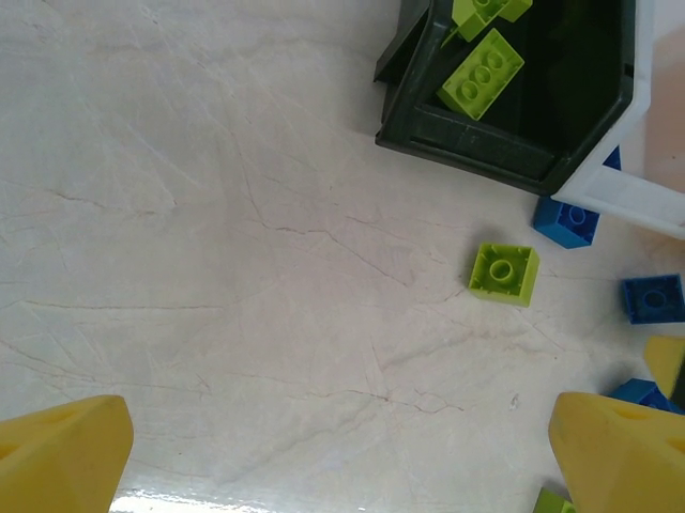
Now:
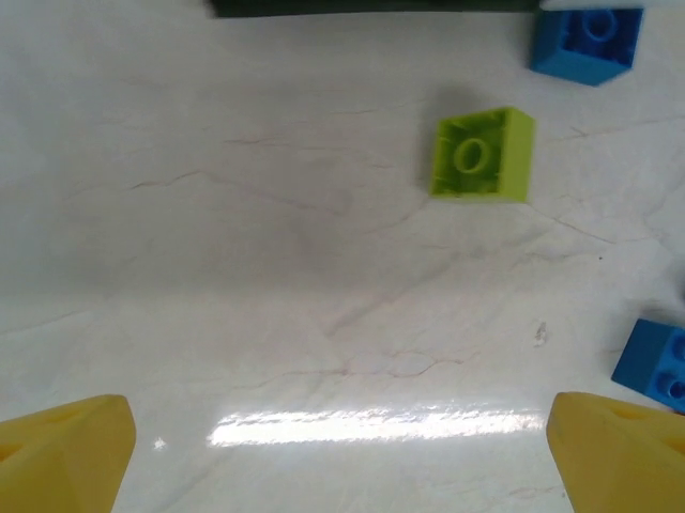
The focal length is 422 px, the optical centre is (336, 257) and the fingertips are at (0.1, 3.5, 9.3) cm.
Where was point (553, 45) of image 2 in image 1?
[554, 219]
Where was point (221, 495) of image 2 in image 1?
[275, 480]
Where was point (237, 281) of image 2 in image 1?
[330, 313]
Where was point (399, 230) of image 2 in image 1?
[441, 306]
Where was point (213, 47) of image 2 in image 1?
[356, 157]
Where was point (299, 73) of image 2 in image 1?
[402, 189]
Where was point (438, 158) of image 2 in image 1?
[477, 266]
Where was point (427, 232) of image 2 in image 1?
[457, 312]
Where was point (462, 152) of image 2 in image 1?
[496, 266]
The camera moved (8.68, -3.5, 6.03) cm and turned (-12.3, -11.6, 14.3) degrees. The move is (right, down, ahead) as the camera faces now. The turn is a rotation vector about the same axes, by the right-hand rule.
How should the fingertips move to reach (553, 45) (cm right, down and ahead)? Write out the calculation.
Same point in image 1: (554, 219)
Lens distortion: small
Without the rotation = (554, 219) rotated by (12.3, 11.6, -14.3) degrees = (662, 35)
Parallax in x = 662 - 553 = 109 px
Pixels from centre = 662 - 336 = 326 px
Depth = (focal length * move right - pixels from centre * move ahead) / parallax = (422 * 8.68 - 326 * 6.03) / 109 = (3662.96 - 1965.78) / 109 = 1697.18 / 109 = 15.6 cm
Right of the camera ≈ 8.2 cm
Down from the camera ≈ -8.0 cm
From the fingertips = (right, down, depth) - fingertips = (8.2, -8.0, 15.6) - (0.1, 3.5, 9.3) = (8.1, -11.5, 6.3) cm
Between the fingers? no
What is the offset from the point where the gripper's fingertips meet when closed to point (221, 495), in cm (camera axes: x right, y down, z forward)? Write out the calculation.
Same point in image 1: (275, 480)
Lens distortion: small
Without the rotation = (275, 480) rotated by (12.3, 11.6, -14.3) degrees = (403, 373)
Parallax in x = 403 - 221 = 182 px
Pixels from centre = 403 - 336 = 67 px
Depth = (focal length * move right - pixels from centre * move ahead) / parallax = (422 * 8.68 - 67 * 6.03) / 182 = (3662.96 - 404.01) / 182 = 3258.95 / 182 = 17.9 cm
Right of the camera ≈ -5.0 cm
Down from the camera ≈ 10.2 cm
From the fingertips = (right, down, depth) - fingertips = (-5.0, 10.2, 17.9) - (0.1, 3.5, 9.3) = (-5.1, 6.7, 8.6) cm
Between the fingers? no
